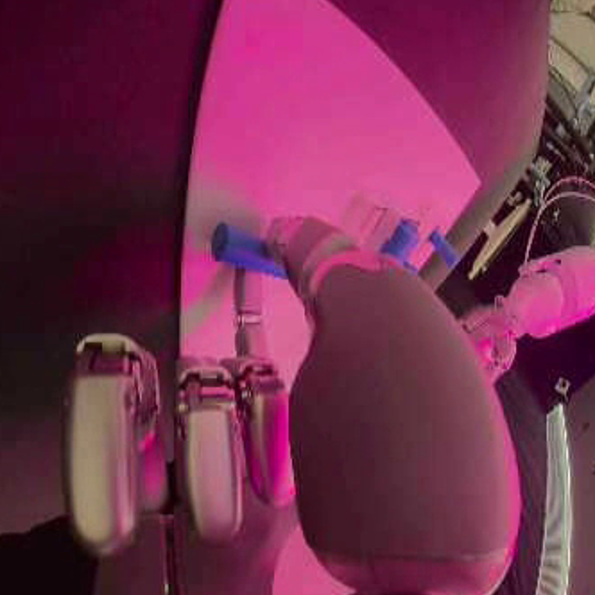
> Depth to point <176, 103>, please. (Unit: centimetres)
Somewhere near 6.8 centimetres.
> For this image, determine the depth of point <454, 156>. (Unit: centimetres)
Roughly 19.9 centimetres.
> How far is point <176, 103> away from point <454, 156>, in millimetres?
Roughly 243 millimetres.
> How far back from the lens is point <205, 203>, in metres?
Maybe 0.098 metres.
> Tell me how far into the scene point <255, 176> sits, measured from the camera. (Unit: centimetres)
10.6 centimetres.
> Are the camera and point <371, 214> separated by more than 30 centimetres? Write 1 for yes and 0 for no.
0
